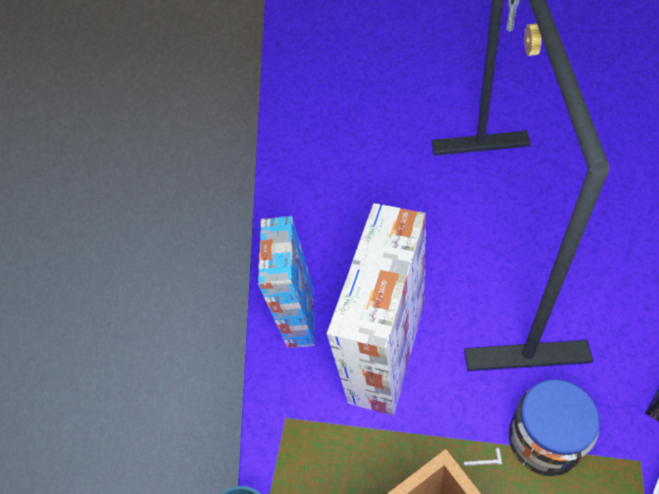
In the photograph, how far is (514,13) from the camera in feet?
2.27

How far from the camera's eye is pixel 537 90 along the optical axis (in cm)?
103.1

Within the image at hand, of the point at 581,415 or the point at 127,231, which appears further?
the point at 127,231

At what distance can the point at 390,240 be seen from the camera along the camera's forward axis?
0.64 meters

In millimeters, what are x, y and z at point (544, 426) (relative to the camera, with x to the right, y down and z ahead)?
(229, 191, 612)

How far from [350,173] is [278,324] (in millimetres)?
333

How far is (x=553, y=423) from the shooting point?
613mm

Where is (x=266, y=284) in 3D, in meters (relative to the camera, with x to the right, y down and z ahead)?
(-0.073, 0.043, 0.667)

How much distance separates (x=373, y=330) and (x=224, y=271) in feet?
3.97

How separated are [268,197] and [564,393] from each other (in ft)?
1.81

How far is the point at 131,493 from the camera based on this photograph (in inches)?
55.34

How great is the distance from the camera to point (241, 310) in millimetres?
1650

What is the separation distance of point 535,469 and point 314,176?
1.835 ft

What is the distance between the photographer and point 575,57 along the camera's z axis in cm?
106.6

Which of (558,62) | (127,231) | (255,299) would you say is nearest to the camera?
(558,62)

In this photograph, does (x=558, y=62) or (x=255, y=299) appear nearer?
(x=558, y=62)

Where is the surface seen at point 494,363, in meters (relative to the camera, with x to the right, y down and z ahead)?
(0.215, 0.151, 0.750)

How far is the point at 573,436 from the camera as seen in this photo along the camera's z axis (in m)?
0.60

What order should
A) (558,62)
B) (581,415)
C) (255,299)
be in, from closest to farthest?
(558,62) → (581,415) → (255,299)

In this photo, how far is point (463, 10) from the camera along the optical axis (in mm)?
1185

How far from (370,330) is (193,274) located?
1.24 meters

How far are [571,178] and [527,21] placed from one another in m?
0.41
